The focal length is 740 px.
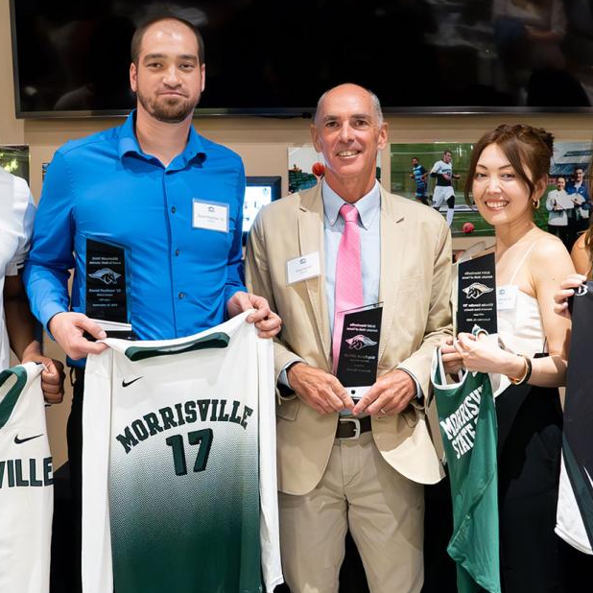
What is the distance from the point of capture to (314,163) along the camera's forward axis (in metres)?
3.61

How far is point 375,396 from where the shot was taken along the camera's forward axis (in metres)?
2.15

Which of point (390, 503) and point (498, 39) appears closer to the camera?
point (390, 503)

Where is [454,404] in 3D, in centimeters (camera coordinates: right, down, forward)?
(46, 31, 215)

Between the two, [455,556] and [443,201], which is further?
[443,201]

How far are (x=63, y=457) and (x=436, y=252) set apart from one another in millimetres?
2462

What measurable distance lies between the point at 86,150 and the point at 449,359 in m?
1.23

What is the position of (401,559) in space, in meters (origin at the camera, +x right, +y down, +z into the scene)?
(0.32, 0.81, 2.25)

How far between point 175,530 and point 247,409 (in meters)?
0.40

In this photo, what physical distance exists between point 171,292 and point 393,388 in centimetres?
71

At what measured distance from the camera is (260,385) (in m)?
2.08

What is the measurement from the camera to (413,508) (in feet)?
7.47

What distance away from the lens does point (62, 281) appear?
2.30 m

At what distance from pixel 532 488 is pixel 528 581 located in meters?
0.27

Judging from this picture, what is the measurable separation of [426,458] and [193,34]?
1461 millimetres

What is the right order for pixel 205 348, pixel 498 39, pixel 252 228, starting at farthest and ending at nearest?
pixel 498 39
pixel 252 228
pixel 205 348

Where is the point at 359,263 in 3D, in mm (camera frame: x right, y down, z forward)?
(195, -102, 2284)

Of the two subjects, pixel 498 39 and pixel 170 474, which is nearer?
pixel 170 474

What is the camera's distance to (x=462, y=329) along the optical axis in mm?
2111

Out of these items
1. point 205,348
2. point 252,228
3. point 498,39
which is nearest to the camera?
point 205,348

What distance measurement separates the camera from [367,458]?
2.25 meters

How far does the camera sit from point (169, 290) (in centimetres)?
216

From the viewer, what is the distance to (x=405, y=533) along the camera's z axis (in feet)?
7.39
